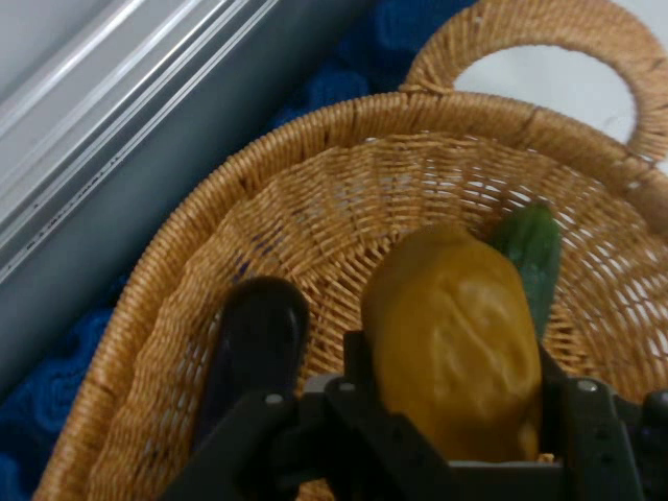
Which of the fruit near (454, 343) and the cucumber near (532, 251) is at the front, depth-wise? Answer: the fruit
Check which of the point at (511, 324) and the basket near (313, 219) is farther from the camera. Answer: the basket near (313, 219)
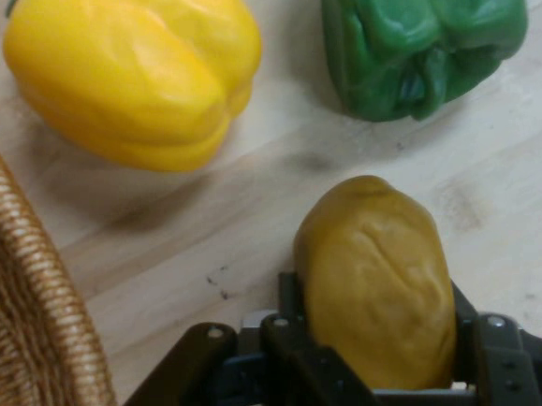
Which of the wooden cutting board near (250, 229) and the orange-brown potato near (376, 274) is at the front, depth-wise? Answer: the orange-brown potato
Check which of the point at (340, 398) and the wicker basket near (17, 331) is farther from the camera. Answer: the wicker basket near (17, 331)
